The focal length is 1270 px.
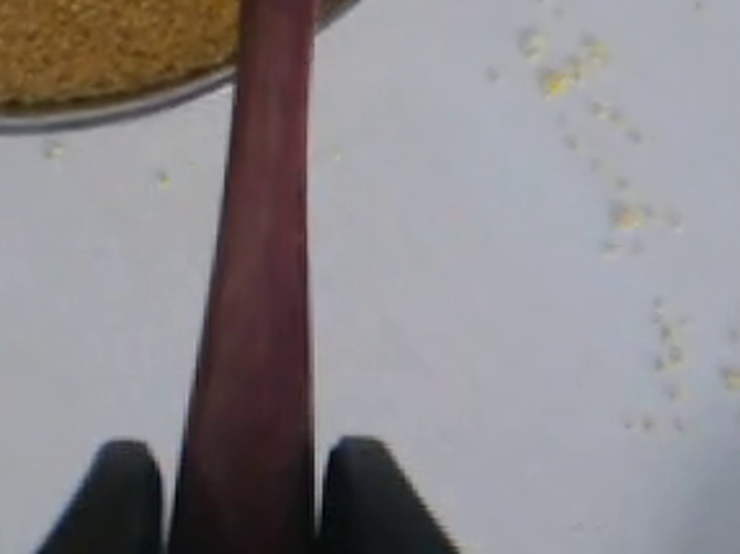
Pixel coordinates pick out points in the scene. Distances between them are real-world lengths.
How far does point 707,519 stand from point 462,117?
8.6 cm

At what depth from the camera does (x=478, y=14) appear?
23.4cm

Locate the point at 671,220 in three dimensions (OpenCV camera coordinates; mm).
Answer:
(55, -11, 241)

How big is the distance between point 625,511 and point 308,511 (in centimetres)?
15.0

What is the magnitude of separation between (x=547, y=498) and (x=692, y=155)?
2.70 inches

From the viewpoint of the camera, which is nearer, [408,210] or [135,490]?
[135,490]

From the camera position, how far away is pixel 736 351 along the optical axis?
9.62 inches

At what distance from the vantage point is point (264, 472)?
0.329ft

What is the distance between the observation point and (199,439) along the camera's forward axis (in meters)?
0.10

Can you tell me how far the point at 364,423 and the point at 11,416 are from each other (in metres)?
0.06

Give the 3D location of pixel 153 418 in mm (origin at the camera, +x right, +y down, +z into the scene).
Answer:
(-39, 26, 230)

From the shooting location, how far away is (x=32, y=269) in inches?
8.85

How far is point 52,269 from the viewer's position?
0.23 metres

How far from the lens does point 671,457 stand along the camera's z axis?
0.799 feet

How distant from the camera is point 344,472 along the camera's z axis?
109 millimetres

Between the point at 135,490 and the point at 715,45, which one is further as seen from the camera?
the point at 715,45

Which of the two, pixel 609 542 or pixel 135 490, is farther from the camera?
pixel 609 542

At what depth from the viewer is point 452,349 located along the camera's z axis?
0.24 m

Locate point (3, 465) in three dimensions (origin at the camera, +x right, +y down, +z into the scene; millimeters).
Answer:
(-66, 34, 226)

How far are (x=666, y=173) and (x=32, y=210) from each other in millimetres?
116

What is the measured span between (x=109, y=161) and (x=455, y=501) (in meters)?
0.09
